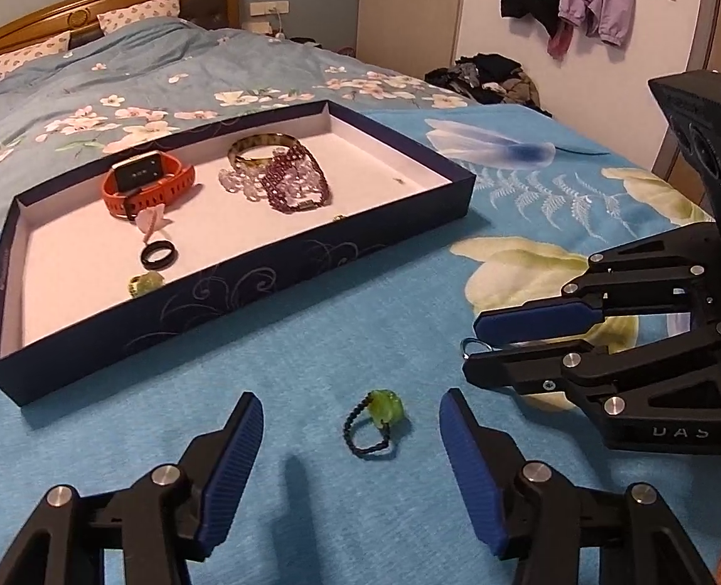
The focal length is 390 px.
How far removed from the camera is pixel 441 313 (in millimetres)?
192

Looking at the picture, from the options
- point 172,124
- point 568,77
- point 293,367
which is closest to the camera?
point 293,367

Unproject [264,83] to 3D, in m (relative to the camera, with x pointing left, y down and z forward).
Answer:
(0.236, -0.525, 0.845)

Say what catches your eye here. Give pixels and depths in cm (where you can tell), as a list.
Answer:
- orange watch [146, 185]
- navy tray [221, 298]: 17.2 cm
- gold bangle [259, 147]
- small green ring [146, 283]
- black cord [375, 421]
- black ring [159, 255]

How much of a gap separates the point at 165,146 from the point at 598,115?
5.405 ft

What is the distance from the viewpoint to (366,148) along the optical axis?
0.322 m

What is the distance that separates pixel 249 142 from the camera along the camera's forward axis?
0.316m

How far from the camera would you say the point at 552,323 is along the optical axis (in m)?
0.157

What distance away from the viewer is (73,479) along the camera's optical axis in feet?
0.360

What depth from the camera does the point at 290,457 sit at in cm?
13.3

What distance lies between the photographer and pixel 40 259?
198 millimetres

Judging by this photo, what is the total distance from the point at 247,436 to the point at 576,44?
1.800 meters

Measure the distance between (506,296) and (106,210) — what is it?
0.279 metres

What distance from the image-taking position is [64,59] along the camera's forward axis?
1123mm

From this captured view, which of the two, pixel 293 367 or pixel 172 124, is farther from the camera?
pixel 172 124

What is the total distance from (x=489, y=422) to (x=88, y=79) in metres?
1.407

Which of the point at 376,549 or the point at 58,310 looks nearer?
the point at 376,549

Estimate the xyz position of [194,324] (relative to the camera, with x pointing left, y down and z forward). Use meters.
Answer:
(0.079, 0.015, 0.171)
